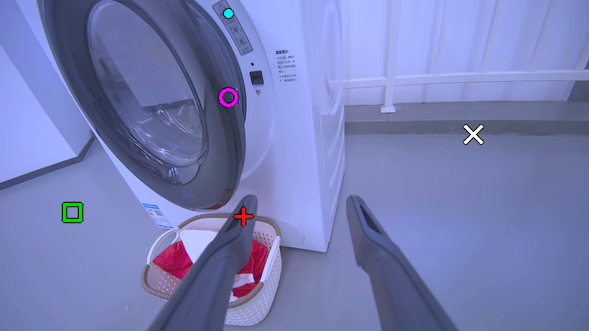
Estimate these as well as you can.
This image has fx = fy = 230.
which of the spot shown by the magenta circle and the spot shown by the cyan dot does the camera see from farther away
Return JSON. {"result": "spot shown by the cyan dot"}
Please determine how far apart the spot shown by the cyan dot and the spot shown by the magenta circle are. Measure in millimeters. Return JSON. {"result_mm": 164}
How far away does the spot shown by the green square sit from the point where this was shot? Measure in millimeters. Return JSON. {"result_mm": 1021}
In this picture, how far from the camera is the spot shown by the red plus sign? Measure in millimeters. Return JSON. {"result_mm": 87}
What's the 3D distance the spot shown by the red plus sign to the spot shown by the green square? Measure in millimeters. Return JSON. {"result_mm": 1384}
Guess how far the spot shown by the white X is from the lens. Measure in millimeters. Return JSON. {"result_mm": 1027}
